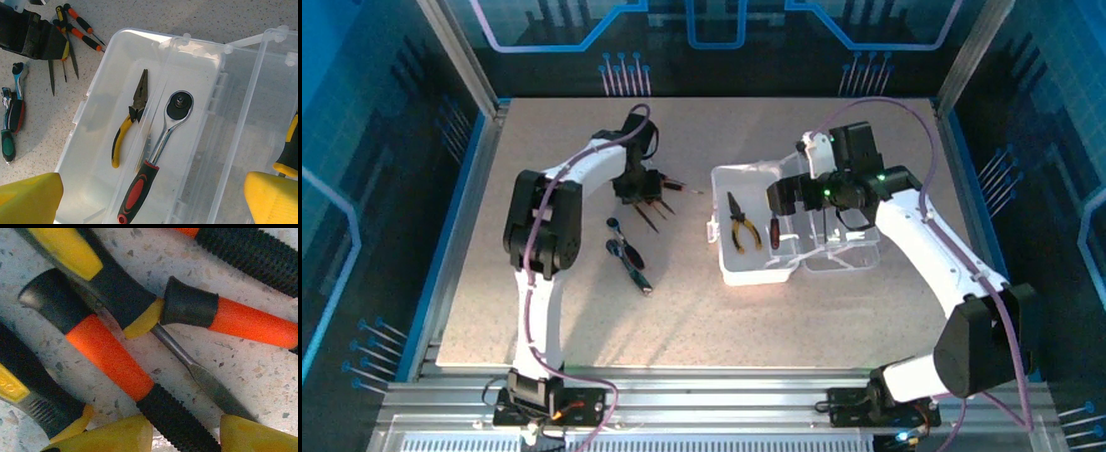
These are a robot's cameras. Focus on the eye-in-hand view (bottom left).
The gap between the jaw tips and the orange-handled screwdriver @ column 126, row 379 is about 1.4 inches.
